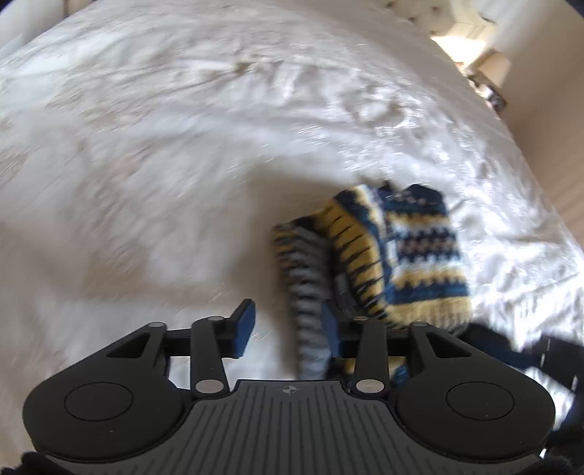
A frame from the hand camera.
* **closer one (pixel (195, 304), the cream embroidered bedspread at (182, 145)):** pixel (195, 304)
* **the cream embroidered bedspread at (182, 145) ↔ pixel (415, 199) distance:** 26.9 cm
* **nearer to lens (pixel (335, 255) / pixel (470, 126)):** pixel (335, 255)
